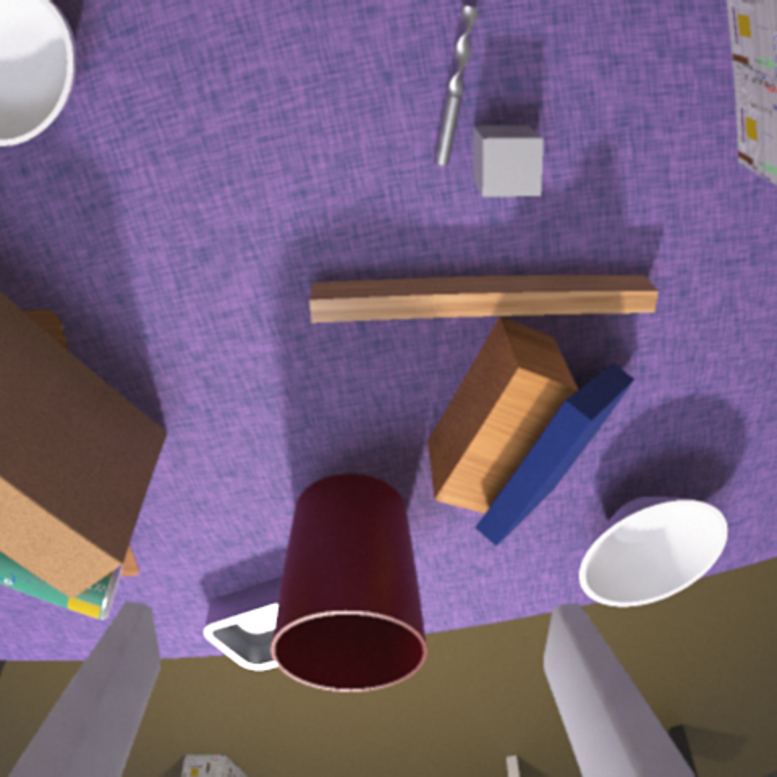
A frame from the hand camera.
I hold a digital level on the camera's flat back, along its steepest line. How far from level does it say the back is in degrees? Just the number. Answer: 35
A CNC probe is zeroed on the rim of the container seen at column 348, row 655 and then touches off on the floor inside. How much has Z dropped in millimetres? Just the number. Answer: 118
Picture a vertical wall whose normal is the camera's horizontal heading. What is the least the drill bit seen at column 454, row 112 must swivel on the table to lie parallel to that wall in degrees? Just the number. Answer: 81
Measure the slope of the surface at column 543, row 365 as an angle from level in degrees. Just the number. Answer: 90
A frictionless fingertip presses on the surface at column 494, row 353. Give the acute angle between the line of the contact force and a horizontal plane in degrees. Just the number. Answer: 0
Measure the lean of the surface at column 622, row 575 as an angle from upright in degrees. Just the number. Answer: 41
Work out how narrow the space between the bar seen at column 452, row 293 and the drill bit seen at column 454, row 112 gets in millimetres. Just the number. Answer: 69
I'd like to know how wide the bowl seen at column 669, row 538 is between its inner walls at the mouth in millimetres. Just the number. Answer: 115
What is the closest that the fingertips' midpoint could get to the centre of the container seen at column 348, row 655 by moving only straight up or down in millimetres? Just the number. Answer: 246
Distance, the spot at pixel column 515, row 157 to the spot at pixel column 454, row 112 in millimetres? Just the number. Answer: 40
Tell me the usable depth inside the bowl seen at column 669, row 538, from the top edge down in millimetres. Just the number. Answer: 39
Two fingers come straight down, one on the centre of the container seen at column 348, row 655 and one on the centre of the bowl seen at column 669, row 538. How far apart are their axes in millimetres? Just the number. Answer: 235
